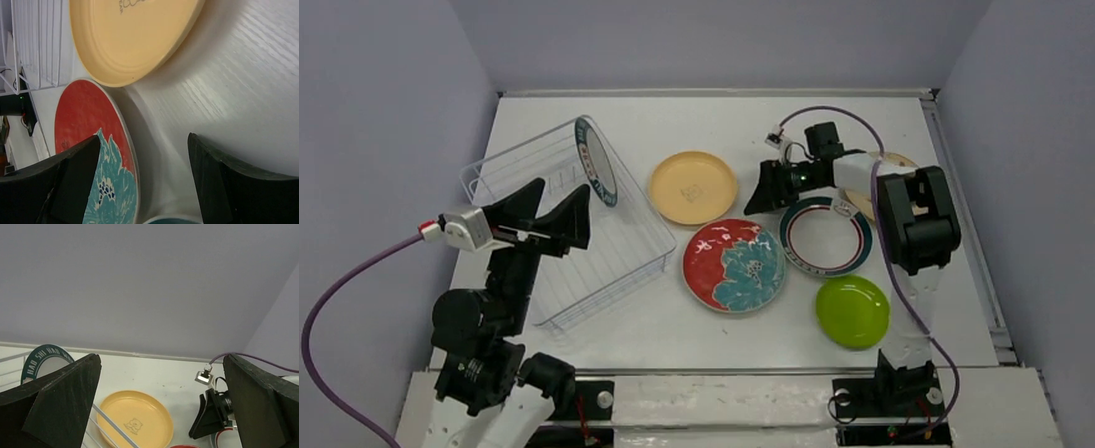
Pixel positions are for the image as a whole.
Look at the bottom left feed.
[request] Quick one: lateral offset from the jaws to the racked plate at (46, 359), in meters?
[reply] 0.244 m to the left.
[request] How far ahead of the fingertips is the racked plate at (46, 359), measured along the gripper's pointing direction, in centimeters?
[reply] Around 16.1 cm.
